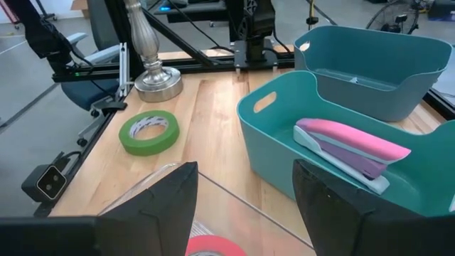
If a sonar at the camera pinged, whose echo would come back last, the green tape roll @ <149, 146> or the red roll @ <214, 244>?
the green tape roll
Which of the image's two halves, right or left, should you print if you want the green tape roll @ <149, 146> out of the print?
right
